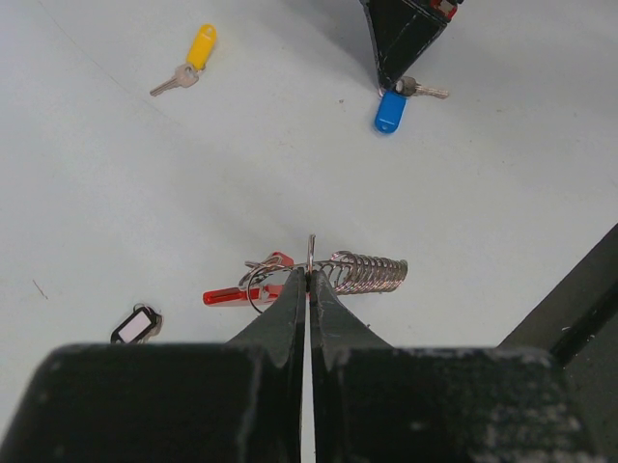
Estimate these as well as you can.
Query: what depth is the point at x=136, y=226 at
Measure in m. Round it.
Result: I'd say 0.35 metres.
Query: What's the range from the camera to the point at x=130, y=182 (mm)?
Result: Roughly 365 millimetres.
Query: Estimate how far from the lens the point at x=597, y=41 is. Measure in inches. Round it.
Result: It's roughly 14 inches from the lens.
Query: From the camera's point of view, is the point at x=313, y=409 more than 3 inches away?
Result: No
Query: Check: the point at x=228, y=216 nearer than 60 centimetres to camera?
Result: Yes
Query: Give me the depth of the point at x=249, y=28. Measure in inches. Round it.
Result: I'd say 15 inches.
